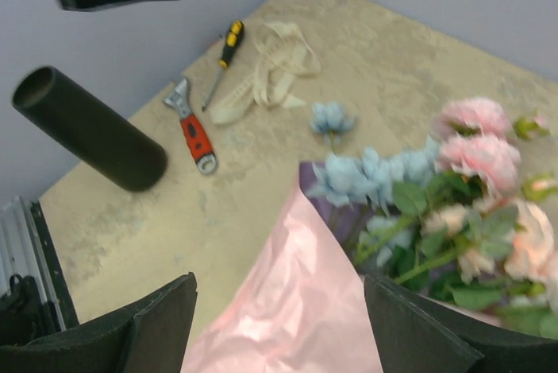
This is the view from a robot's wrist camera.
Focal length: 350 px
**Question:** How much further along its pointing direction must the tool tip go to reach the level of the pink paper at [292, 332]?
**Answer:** 6.8 cm

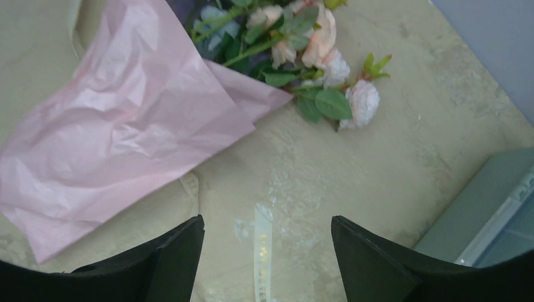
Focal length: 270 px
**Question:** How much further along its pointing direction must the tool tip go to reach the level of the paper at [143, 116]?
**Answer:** 15.4 cm

